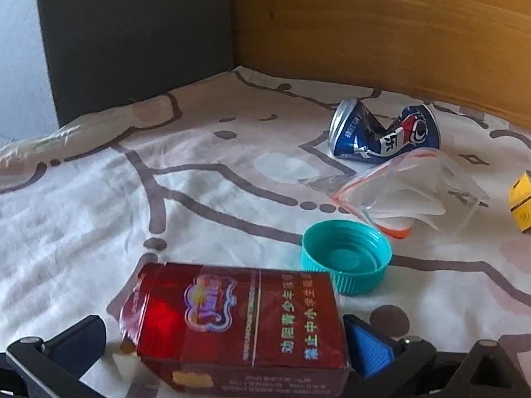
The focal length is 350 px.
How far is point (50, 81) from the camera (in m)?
0.347
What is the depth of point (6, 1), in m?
0.327
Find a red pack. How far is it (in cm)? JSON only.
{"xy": [239, 332], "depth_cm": 12.6}
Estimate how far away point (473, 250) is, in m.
0.186
